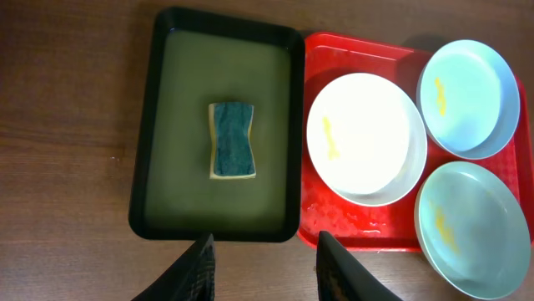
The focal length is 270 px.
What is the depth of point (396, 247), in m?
0.371
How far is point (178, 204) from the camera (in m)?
0.326
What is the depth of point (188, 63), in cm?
35.4
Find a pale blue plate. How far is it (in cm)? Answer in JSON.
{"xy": [471, 229], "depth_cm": 40.6}
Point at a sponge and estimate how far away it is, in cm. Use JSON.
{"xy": [232, 166], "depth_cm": 31.9}
